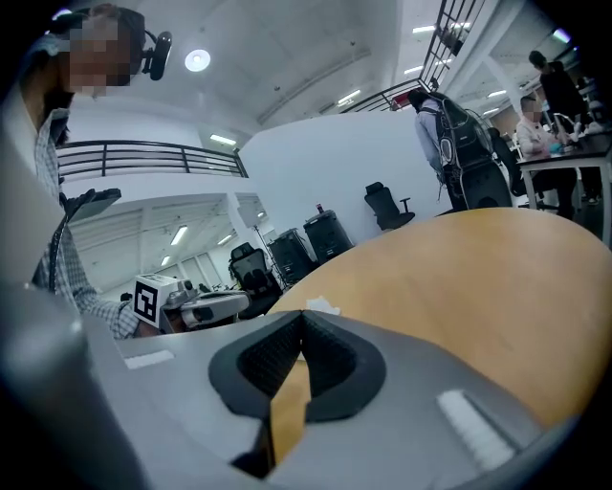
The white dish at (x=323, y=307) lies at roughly 0.29 metres from the camera.
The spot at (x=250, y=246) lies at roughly 1.70 metres from the camera.
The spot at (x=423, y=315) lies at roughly 0.18 metres from the camera.
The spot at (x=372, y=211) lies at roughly 2.32 metres from the camera.
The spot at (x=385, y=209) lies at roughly 2.13 metres from the camera.
